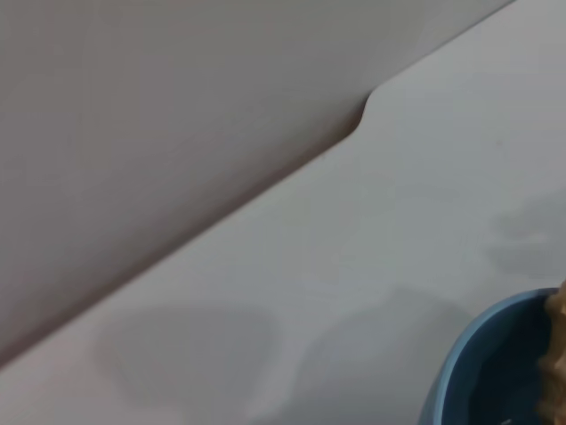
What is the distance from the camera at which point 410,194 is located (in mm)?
397

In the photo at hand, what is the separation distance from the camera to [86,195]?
0.307m

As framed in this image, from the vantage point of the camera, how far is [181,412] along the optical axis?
0.307 meters

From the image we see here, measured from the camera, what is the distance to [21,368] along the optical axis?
12.52 inches

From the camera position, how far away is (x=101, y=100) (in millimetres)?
266

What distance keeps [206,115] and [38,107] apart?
10.5 centimetres

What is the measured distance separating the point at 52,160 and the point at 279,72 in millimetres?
150

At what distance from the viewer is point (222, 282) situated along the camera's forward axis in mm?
352

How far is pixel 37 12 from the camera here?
0.704 ft

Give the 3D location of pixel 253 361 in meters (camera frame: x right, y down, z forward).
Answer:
(-0.018, 0.089, 0.324)

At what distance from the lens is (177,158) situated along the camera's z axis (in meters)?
0.340

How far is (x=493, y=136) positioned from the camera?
43.2 cm

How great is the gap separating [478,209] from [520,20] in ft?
0.761

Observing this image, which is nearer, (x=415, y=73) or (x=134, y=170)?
(x=134, y=170)

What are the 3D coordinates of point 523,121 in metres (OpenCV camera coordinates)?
(0.193, -0.073, 0.442)

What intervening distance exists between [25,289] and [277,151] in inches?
7.82

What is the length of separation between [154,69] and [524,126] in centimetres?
30.6

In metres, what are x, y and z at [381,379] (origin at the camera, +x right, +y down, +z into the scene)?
(0.058, 0.098, 0.321)

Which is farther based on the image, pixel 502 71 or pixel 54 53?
pixel 502 71

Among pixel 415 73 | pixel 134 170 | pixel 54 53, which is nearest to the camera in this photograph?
pixel 54 53

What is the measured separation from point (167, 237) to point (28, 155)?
0.474ft

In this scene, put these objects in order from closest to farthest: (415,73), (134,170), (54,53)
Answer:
(54,53), (134,170), (415,73)
